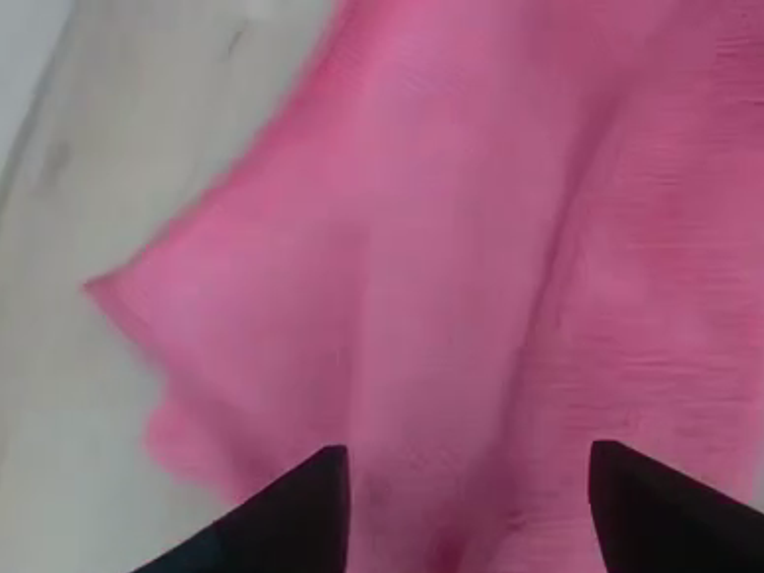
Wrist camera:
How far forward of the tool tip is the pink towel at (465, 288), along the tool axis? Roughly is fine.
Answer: 2 in
